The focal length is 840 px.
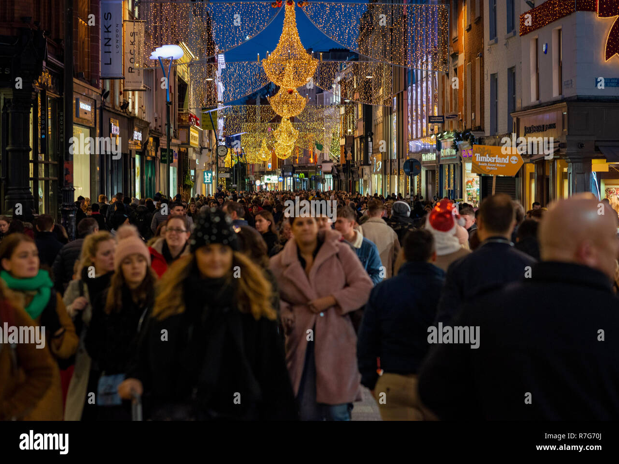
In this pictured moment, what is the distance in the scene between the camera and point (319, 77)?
1688 inches

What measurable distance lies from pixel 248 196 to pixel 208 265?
172 feet

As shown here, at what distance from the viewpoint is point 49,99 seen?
81.6ft

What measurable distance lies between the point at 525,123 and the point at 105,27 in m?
15.1

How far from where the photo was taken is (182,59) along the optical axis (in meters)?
59.3

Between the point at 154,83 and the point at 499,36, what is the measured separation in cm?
2424

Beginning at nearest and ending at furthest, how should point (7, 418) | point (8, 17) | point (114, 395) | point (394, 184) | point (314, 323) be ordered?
point (7, 418) → point (114, 395) → point (314, 323) → point (8, 17) → point (394, 184)

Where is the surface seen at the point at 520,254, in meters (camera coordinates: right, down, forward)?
(1.36, 0.15, 5.39)

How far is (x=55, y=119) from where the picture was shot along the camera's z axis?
83.6 ft

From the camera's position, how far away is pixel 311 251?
6703mm

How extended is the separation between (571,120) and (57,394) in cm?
2224

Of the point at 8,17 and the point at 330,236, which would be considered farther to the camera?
the point at 8,17

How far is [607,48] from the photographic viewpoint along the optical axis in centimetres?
2433

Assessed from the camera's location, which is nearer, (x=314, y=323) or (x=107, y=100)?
(x=314, y=323)

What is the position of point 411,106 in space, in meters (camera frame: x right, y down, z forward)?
(7.02, -8.68, 57.93)

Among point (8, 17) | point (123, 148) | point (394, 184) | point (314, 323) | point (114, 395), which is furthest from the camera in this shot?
point (394, 184)

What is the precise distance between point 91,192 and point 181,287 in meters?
28.0

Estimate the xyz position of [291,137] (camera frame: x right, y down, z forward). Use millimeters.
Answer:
(-1108, -5920, 52470)

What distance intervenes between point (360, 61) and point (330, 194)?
8.07 meters

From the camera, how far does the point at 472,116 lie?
3743cm

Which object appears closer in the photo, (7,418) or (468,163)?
(7,418)

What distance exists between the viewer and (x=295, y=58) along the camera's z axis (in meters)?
27.3

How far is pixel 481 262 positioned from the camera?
5225 millimetres
